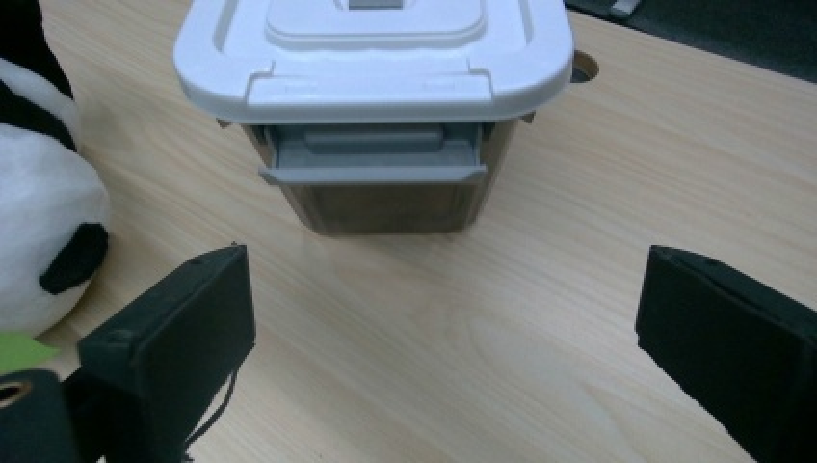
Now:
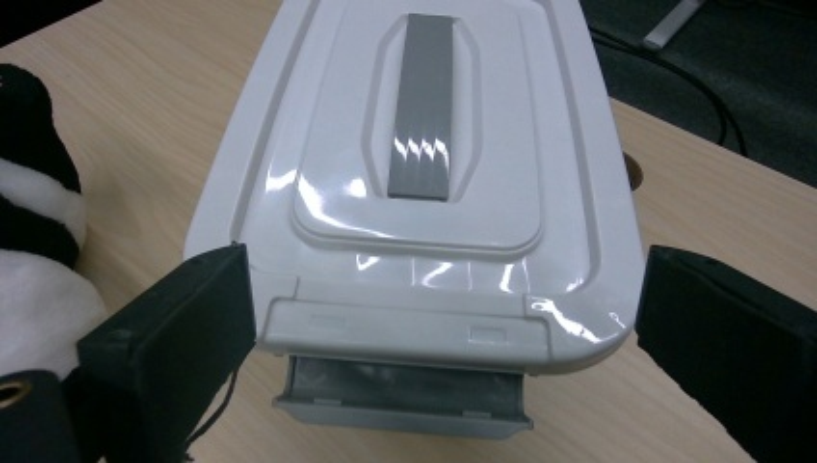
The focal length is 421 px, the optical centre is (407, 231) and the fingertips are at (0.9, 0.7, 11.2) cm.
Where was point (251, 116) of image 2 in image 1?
out of view
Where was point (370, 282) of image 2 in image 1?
[337, 65]
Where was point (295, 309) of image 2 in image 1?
[272, 82]
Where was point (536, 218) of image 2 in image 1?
[478, 9]
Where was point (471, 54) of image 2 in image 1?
out of view
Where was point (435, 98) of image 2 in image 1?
out of view
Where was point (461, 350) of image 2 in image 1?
[416, 99]
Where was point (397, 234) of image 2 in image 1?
[359, 30]
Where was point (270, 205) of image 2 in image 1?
[248, 20]
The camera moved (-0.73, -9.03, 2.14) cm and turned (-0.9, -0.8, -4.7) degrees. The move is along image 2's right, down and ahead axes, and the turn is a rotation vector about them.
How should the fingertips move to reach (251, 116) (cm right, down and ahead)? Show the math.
In image 1: out of view, so can't triangulate
Depth ≈ 18.4 cm
Right of the camera = (x − centre x) × depth / focal length = (251 − 407) × 18.4 / 421 = -6.8 cm
Down from the camera = (y − centre y) × depth / focal length = (116 − 231) × 18.4 / 421 = -5.0 cm
Offset = (right, down, depth) − fingertips = (-6.8, -5.0, 18.4) − (0.9, 0.7, 11.2) = (-7.7, -5.7, 7.2) cm
If I closed now, would that point be between the fingertips? no
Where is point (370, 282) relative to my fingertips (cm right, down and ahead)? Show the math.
In image 1: (337, 65)
Lens distortion: small
Without the rotation = (337, 65) rotated by (0.9, 0.8, 4.7) degrees = (357, 53)
Parallax in y = 53 − 282 = -229 px
Pixels from centre = 53 − 231 = -178 px
Depth = (focal length × move down − pixels from centre × move ahead) / parallax = (421 × (-9.03) − (-178) × 2.14) / (-229) = (-3801.63 − (-380.92)) / (-229) = -3420.71 / (-229) = 14.9 cm
Right of the camera = (x − centre x) × depth / focal length = (370 − 407) × 14.9 / 421 = -1.3 cm
Down from the camera = (y − centre y) × depth / focal length = (282 − 231) × 14.9 / 421 = 1.8 cm
Offset = (right, down, depth) − fingertips = (-1.3, 1.8, 14.9) − (0.9, 0.7, 11.2) = (-2.2, 1.1, 3.7) cm
If I closed now, would that point be between the fingertips? no
